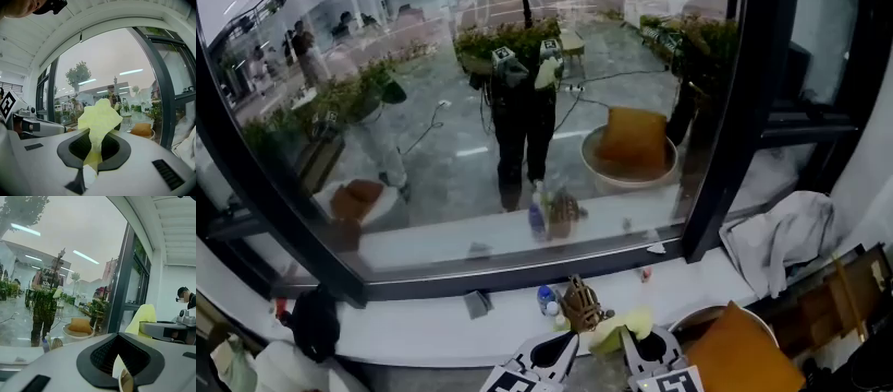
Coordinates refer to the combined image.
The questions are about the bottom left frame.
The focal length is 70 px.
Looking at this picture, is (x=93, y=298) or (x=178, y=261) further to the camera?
(x=178, y=261)

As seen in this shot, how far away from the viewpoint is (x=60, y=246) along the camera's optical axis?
1.788 feet

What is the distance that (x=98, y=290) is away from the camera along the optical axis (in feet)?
2.593

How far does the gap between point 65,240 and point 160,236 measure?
1808 mm

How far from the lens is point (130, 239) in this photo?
0.839 m

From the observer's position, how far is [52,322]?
563 mm

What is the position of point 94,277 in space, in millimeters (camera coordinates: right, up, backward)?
(-40, 176, -755)

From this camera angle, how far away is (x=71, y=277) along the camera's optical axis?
0.644 metres

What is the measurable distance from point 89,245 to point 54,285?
0.487m

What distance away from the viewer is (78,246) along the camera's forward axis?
628mm

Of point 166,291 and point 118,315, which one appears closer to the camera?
point 118,315

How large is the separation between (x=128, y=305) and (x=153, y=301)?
0.781m

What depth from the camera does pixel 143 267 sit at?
3.671ft

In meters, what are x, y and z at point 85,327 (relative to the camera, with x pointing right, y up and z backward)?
(-0.141, -0.335, -0.719)

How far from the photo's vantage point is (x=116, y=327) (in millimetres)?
741

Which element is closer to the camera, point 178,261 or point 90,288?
point 90,288

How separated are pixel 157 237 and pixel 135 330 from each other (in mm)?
1938
